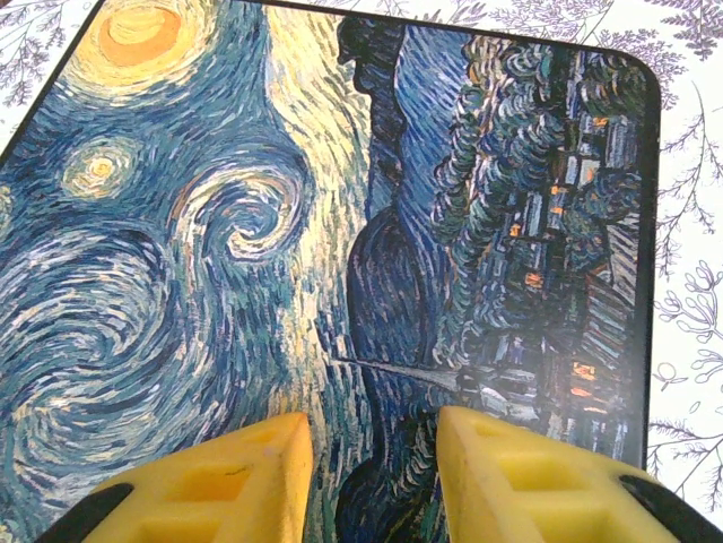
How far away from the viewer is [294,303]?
109mm

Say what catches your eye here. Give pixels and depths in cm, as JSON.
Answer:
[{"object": "painted starry-night box", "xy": [226, 226], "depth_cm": 12.0}]

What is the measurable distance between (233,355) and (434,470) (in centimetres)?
5.2

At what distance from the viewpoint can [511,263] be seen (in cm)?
11.2

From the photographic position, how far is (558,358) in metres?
0.103

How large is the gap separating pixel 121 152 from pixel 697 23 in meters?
0.293

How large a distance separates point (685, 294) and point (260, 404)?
185 millimetres

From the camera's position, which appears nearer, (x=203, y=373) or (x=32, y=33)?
(x=203, y=373)

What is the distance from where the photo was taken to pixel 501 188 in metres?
0.120

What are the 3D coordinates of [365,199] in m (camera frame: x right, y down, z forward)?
(0.000, -0.020, 0.121)

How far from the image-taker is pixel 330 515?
0.093 m

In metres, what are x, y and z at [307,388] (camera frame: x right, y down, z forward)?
(-0.013, 0.027, 0.100)

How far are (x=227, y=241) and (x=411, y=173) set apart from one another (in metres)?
0.054

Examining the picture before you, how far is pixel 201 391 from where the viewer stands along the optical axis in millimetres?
100

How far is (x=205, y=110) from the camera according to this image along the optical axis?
13.2 centimetres

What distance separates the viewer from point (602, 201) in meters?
0.119

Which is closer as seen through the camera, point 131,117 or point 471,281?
point 471,281

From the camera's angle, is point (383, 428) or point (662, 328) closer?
point (383, 428)
